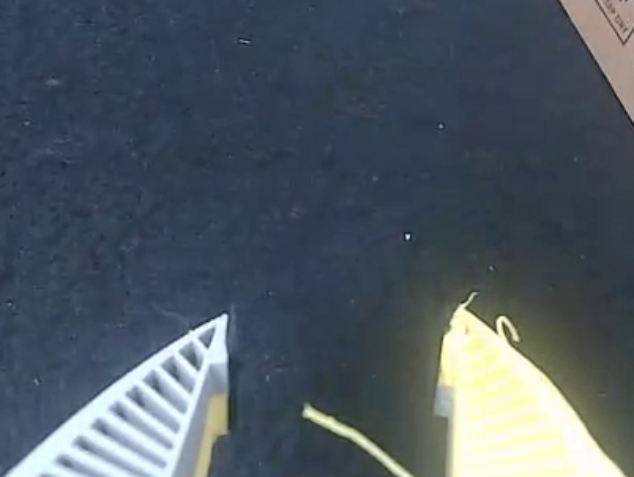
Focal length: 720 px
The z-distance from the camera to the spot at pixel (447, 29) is 0.278 meters.
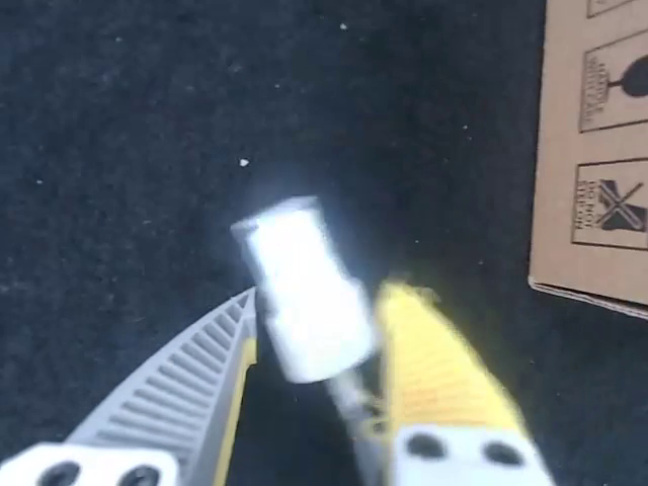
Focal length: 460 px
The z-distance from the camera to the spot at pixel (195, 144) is 0.119 meters.
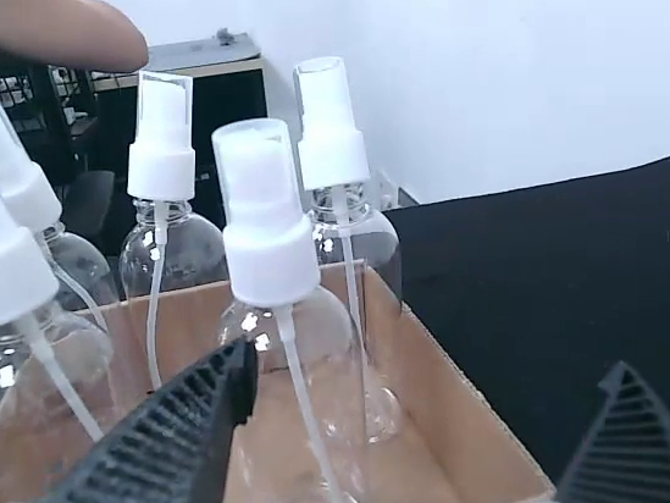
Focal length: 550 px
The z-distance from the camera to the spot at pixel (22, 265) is 0.134 meters.
